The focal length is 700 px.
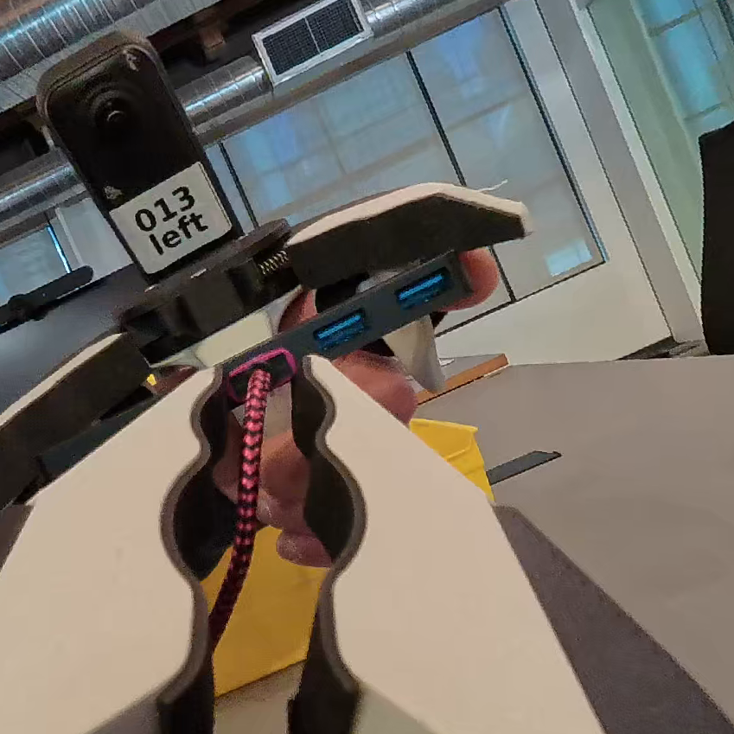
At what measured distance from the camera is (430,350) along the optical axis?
0.717ft

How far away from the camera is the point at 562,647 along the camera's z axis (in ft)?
0.25

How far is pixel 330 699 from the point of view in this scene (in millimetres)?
68

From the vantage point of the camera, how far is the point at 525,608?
81 millimetres

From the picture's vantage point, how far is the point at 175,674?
0.07 m

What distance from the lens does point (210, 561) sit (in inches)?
7.88
